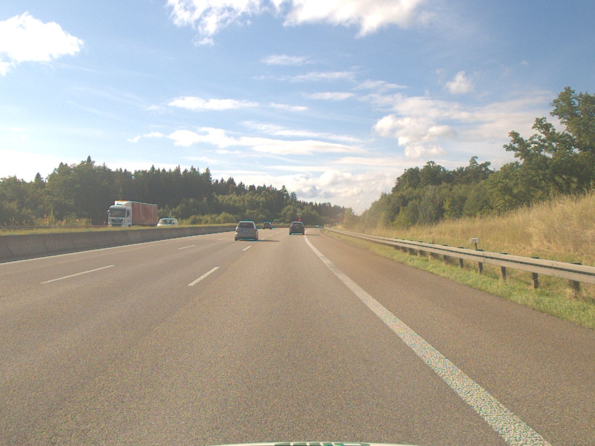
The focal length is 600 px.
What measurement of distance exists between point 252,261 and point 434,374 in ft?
57.1

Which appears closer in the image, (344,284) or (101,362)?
(101,362)

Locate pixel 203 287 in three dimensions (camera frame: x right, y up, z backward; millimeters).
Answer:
(-2156, -1410, -13714)

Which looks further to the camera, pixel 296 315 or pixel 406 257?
pixel 406 257

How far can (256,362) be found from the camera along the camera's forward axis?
6.51 meters

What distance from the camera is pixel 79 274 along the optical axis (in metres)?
16.5

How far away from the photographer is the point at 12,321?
8834 millimetres

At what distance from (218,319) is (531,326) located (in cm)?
471

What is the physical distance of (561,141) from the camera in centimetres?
6329

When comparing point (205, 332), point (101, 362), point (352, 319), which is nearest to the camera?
point (101, 362)

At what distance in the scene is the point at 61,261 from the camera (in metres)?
21.5

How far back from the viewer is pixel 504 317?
9.84 meters

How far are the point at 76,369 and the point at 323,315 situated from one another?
183 inches

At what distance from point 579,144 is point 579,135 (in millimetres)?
1299

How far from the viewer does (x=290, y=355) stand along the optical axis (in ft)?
22.6

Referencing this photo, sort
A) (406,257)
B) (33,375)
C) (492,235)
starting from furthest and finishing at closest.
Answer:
1. (492,235)
2. (406,257)
3. (33,375)

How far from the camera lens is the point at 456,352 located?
7148mm

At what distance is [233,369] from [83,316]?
4.35 meters

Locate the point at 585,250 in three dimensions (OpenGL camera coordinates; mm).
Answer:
(8598, -786, -18051)

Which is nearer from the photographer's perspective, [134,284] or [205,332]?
[205,332]

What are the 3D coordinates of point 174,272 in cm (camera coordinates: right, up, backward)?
(-364, -140, -1778)

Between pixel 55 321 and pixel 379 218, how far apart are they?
69423mm

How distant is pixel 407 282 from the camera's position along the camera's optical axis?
15512 millimetres
